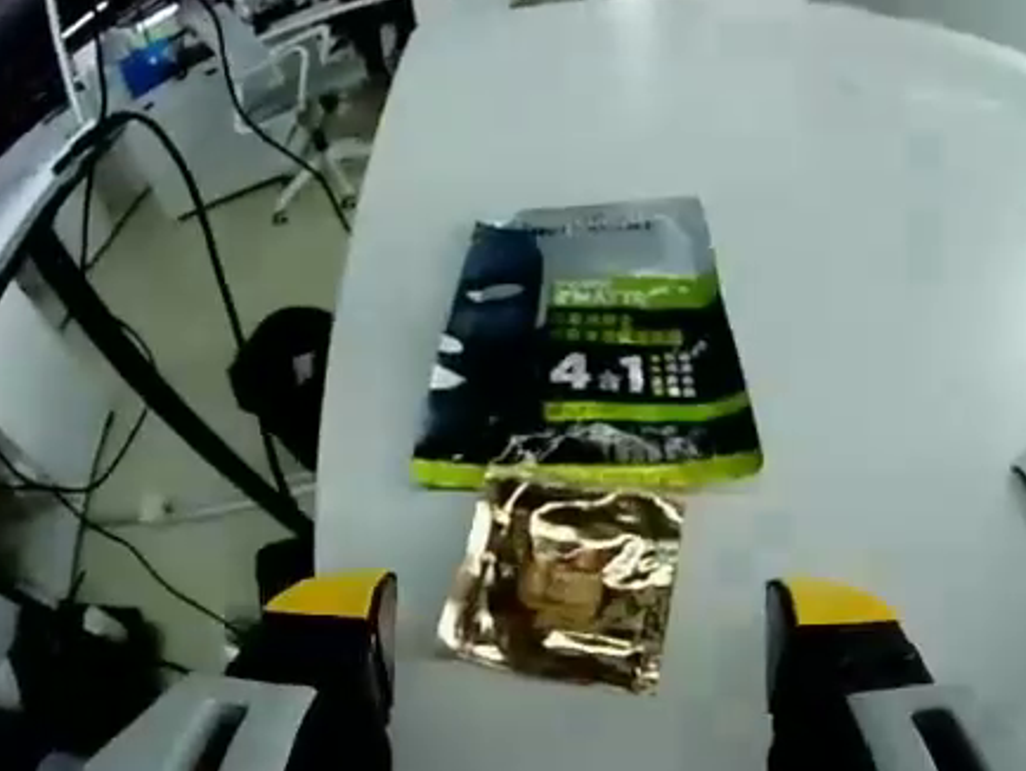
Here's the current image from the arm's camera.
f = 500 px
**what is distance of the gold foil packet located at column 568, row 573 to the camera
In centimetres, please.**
Roughly 13.8 cm from the viewpoint.

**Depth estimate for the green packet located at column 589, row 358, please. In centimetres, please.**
Around 18.8 cm.

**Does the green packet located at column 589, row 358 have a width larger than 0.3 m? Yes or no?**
No

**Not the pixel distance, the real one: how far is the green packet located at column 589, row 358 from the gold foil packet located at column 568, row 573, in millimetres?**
Around 81 mm.

